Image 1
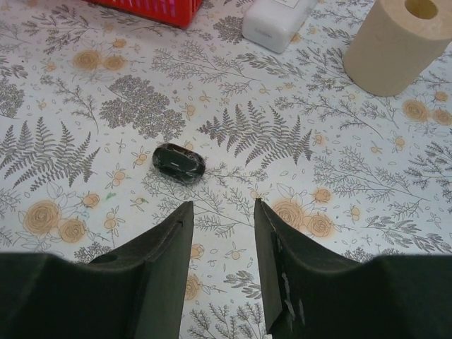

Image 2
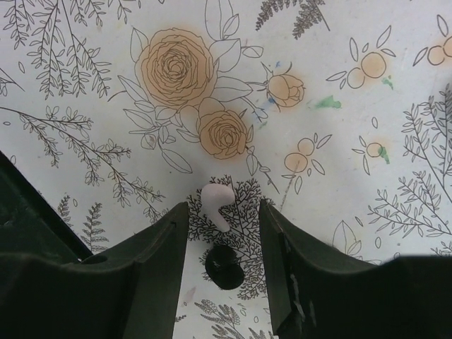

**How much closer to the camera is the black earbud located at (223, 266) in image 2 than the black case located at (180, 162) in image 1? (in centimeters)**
16.2 cm.

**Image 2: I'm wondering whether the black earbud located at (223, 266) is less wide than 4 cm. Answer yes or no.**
Yes.

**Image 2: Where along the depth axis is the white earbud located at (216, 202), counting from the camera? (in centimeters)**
16.3 cm.

